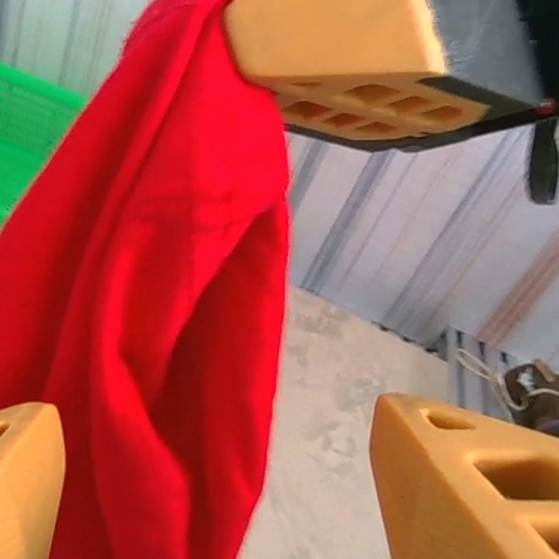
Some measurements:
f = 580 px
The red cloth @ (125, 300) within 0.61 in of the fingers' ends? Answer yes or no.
no

